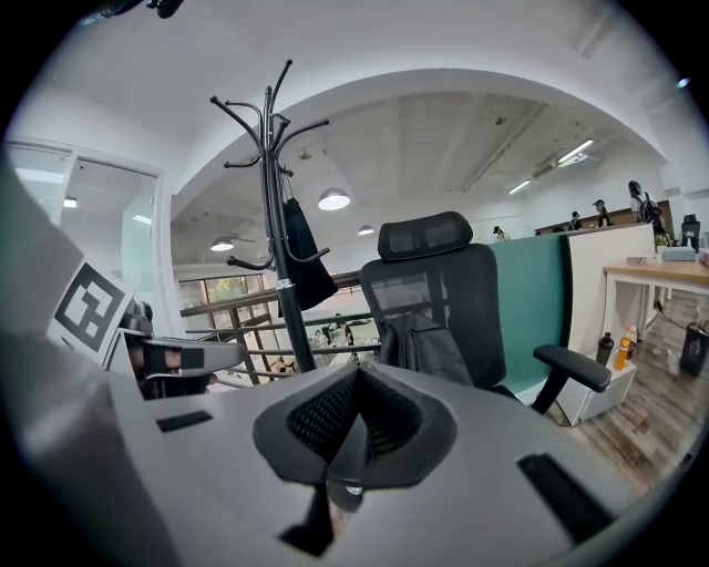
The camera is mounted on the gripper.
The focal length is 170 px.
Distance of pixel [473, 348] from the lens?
500 mm.

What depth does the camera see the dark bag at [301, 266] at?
432 mm.

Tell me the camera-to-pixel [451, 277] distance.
558 mm.

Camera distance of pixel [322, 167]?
2888 mm.

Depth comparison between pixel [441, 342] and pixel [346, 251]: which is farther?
Pixel [346, 251].

